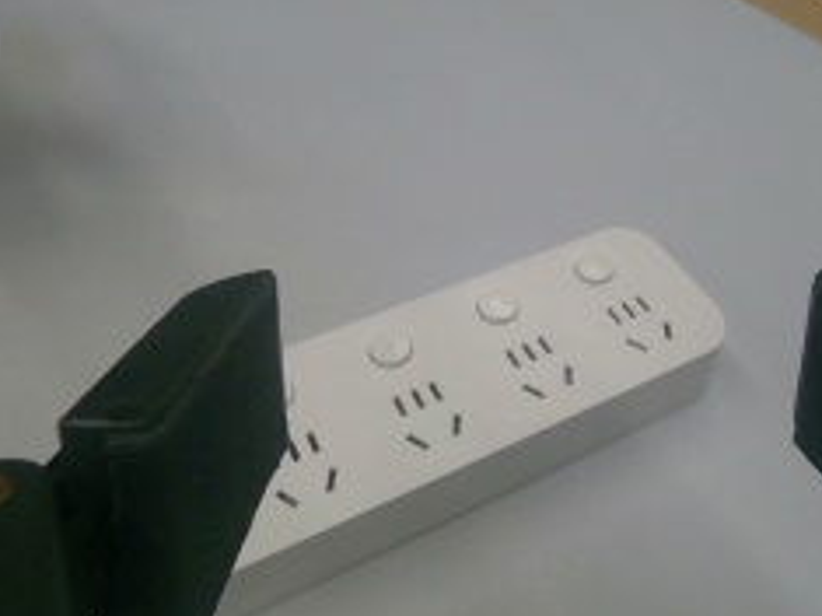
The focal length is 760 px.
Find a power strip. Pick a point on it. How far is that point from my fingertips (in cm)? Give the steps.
Where the fingertips would meet: pixel (516, 327), depth ~ 11.2 cm
Power strip: pixel (470, 386), depth ~ 25.1 cm
Ahead = object depth - fingertip depth = 25.1 - 11.2 = 13.9 cm
Right of the fingertips ~ -0.4 cm
Down from the fingertips ~ 3.0 cm
Total distance = sqrt(ahead**2 + right**2 + down**2) = sqrt(13.9**2 + (-0.4)**2 + 3.0**2) = 14.2 cm
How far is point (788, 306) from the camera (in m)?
0.323
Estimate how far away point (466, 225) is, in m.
0.351
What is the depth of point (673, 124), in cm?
41.1
